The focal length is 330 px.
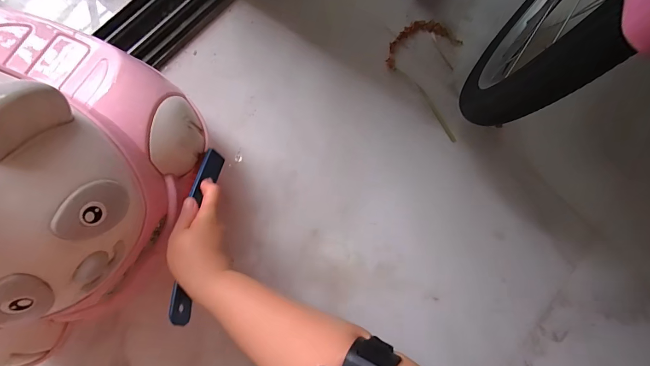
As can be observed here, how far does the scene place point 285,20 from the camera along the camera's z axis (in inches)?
20.91

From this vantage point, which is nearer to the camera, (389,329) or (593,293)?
(389,329)

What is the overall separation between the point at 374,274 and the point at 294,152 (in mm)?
226

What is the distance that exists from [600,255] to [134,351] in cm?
76.7

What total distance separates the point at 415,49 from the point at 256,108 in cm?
28.9

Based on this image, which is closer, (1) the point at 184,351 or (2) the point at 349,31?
(1) the point at 184,351

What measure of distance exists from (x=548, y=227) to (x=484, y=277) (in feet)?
0.48

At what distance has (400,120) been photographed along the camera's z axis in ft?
1.77

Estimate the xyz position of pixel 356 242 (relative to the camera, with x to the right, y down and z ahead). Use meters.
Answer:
(0.050, 0.093, 0.515)

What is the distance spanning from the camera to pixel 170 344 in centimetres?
48.4

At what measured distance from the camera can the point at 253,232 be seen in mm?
503

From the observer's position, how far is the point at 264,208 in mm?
510

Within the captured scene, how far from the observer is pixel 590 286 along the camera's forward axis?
1.861 feet

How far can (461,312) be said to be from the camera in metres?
0.53

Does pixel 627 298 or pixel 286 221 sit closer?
pixel 286 221

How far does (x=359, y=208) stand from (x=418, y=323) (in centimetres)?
19.8

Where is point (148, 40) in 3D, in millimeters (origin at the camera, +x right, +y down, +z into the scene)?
(-261, -211, 491)

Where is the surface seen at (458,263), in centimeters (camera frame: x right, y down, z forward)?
(21.5, 13.0, 53.4)

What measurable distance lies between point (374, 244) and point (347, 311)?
10.8 cm

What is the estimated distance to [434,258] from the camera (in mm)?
529

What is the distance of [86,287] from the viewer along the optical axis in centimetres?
36.0
